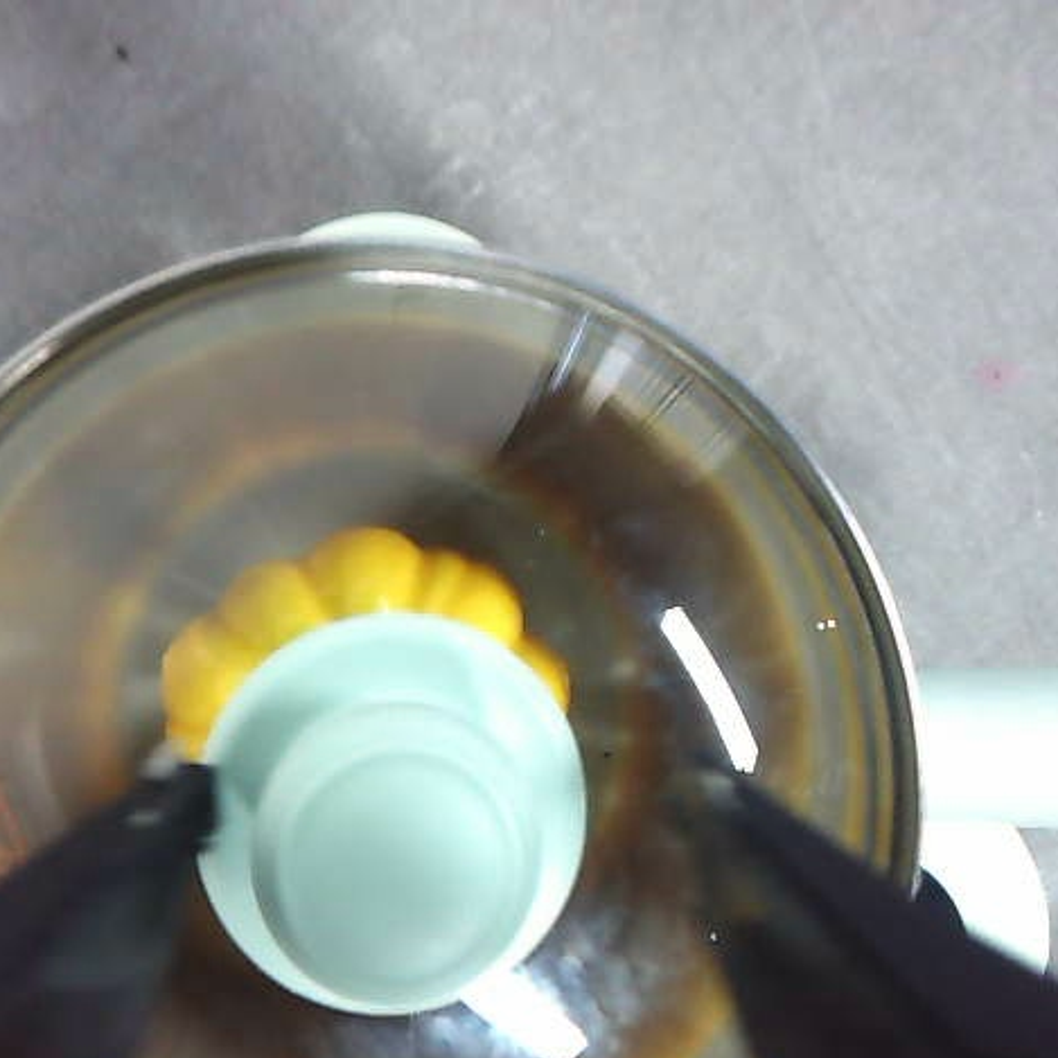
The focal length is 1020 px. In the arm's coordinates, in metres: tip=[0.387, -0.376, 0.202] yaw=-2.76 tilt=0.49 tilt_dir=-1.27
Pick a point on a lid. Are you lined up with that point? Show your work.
Lid: pixel (256, 404)
Going straight down, the gripper lands at: (449, 788)
Error right in the image ~ -0.028 m
Error up in the image ~ 0.056 m
Image right, in the arm's axes = (cos(yaw), sin(yaw)) = (cos(-2.76), sin(-2.76)) = (-0.928, -0.372)
Image up, in the arm's axes = (-sin(yaw), cos(yaw)) = (0.372, -0.928)
Move = error right * image right + error up * image up = -0.028 * (-0.928, -0.372) + 0.056 * (0.372, -0.928) = (0.047, -0.042) m
Goal = tip + move = (0.387, -0.376) + (0.047, -0.042) = (0.434, -0.418) m
Distance to move = sqrt(0.047**2 + (-0.042)**2) = 0.063 m
Lined up (within 0.02 m)? 0.063 >= 0.02, so no
